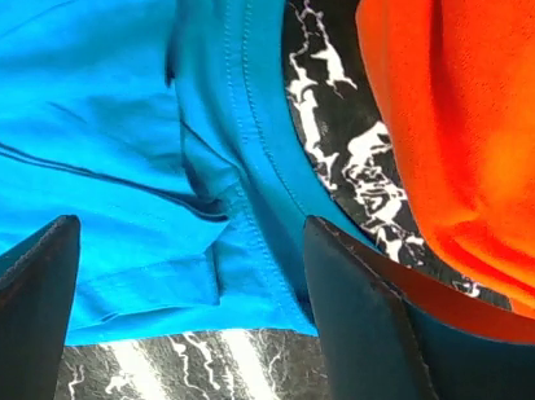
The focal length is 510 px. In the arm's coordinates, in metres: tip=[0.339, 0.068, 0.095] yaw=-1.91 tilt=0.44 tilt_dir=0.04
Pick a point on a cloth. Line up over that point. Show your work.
Cloth: pixel (482, 35)
Where the gripper would land: (223, 128)
Offset right in the image: about 0.068 m
Offset up in the image: about 0.059 m
Image right, in the arm's axes = (cos(yaw), sin(yaw)) = (cos(-1.91), sin(-1.91)) = (-0.333, -0.943)
Image up, in the arm's axes = (-sin(yaw), cos(yaw)) = (0.943, -0.333)
Move = offset right * image right + offset up * image up = 0.068 * (-0.333, -0.943) + 0.059 * (0.943, -0.333) = (0.033, -0.084) m
New position = tip + move = (0.339, 0.068) + (0.033, -0.084) = (0.372, -0.016) m
Distance to move = sqrt(0.033^2 + (-0.084)^2) = 0.090 m
Lined up already (within 0.02 m)? 0.090 >= 0.02, so no
